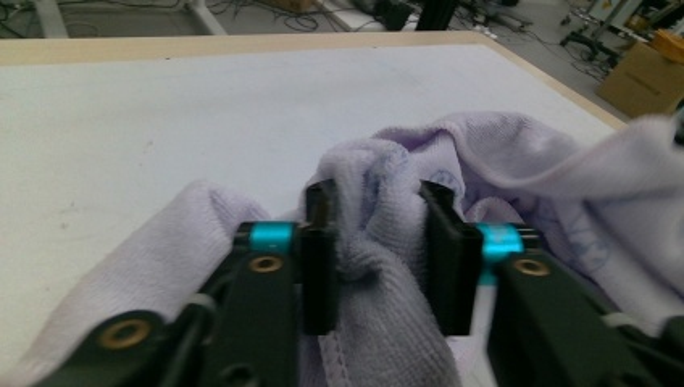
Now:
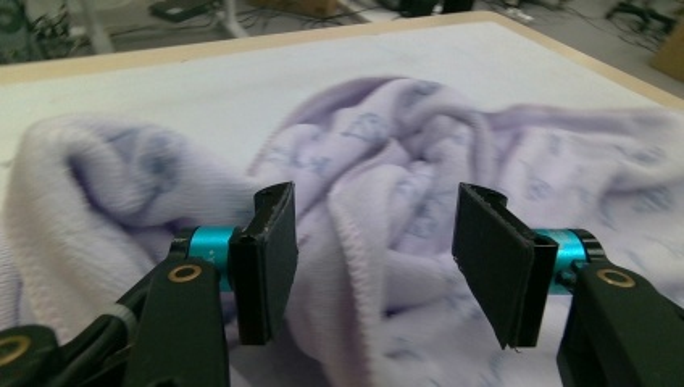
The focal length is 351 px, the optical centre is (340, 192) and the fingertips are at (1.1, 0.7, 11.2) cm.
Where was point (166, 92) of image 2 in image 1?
[148, 96]
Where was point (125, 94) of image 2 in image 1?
[97, 94]
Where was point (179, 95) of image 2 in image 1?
[164, 101]
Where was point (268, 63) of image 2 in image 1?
[264, 70]
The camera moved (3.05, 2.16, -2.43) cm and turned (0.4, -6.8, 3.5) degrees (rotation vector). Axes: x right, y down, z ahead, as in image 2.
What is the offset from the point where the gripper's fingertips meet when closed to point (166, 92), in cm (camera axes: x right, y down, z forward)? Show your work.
Match in image 1: (148, 96)
Lens distortion: small
Corrected for the turn = (148, 96) rotated by (-0.4, 6.8, -3.5) degrees = (194, 114)
Shift in x = 194 - 166 = 28 px
Pixels from centre = 194 - 340 = -146 px
Depth = (focal length · move right - pixels from centre · move ahead) / shift = (351 · 3.05 - (-146) · (-2.43)) / 28 = (1070.55 - 354.78) / 28 = 715.77 / 28 = 25.6 cm
Right of the camera ≈ -12.9 cm
Down from the camera ≈ -7.3 cm
Offset = (right, down, depth) - fingertips = (-12.9, -7.3, 25.6) - (1.1, 0.7, 11.2) = (-14.0, -8.0, 14.4) cm
Would the fingertips close on that exact spot? no
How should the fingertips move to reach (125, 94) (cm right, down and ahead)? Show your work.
Match in image 1: (97, 94)
Lens distortion: small
Corrected for the turn = (97, 94) rotated by (-0.4, 6.8, -3.5) degrees = (150, 116)
Shift in x = 150 - 125 = 25 px
Pixels from centre = 150 - 340 = -190 px
Depth = (focal length · move right - pixels from centre · move ahead) / shift = (351 · 3.05 - (-190) · (-2.43)) / 25 = (1070.55 - 461.7) / 25 = 608.85 / 25 = 24.4 cm
Right of the camera ≈ -15.2 cm
Down from the camera ≈ -6.8 cm
Offset = (right, down, depth) - fingertips = (-15.2, -6.8, 24.4) - (1.1, 0.7, 11.2) = (-16.3, -7.5, 13.2) cm
Would the fingertips close on that exact spot? no
